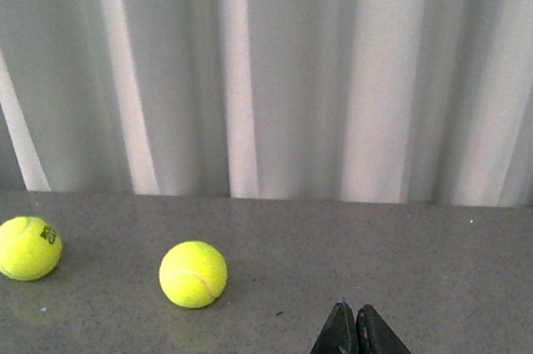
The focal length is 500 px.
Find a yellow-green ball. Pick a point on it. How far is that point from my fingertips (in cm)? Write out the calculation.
Where the fingertips would meet: pixel (341, 318), depth ≈ 10.0 cm
Yellow-green ball: pixel (25, 244), depth ≈ 51.3 cm
Ahead = object depth − fingertip depth = 51.3 − 10.0 = 41.3 cm
Right of the fingertips ≈ -29.6 cm
Down from the fingertips ≈ 1.7 cm
Total distance = √(ahead² + right² + down²) = √(41.3² + (-29.6)² + 1.7²) = 50.8 cm
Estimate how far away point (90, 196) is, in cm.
69.2
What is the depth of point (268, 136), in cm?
66.5
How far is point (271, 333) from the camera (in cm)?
48.0
